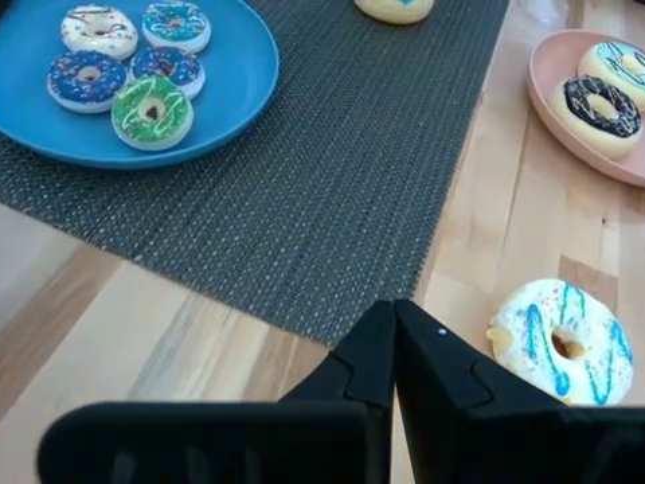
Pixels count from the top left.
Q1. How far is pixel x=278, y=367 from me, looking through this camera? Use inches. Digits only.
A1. 9.1

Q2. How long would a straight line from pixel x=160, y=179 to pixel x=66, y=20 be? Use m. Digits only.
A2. 0.139

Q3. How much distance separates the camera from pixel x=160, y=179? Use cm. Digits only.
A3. 28.3

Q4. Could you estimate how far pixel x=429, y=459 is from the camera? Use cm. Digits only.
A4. 7.2

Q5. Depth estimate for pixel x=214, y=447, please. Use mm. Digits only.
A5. 36

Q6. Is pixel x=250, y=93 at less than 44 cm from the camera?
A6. yep

